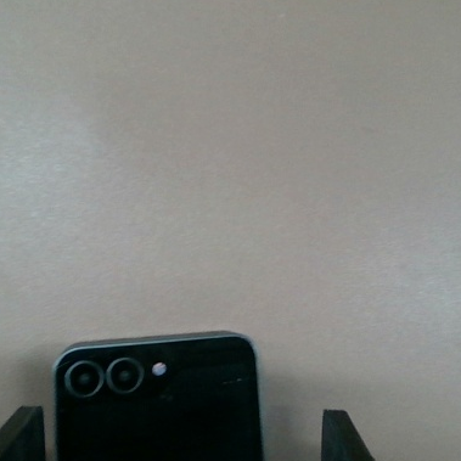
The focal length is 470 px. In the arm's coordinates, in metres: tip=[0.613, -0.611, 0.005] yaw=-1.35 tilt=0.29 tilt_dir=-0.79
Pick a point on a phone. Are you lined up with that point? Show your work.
Phone: at (159, 429)
Going straight down, the gripper lands at: (184, 419)
Error right in the picture ≈ -0.010 m
Error up in the picture ≈ 0.000 m
Picture right, in the arm's axes = (cos(yaw), sin(yaw)) = (cos(-1.35), sin(-1.35)) = (0.219, -0.976)
Picture up, in the arm's axes = (-sin(yaw), cos(yaw)) = (0.976, 0.219)
Move = error right × picture right + error up × picture up = -0.010 × (0.219, -0.976) + 0.000 × (0.976, 0.219) = (-0.002, 0.010) m
Goal = tip + move = (0.613, -0.611) + (-0.002, 0.010) = (0.611, -0.601) m
Distance to move = √((-0.002)² + 0.010²) = 0.010 m
Lined up (within 0.02 m)? 0.010 < 0.02, so yes
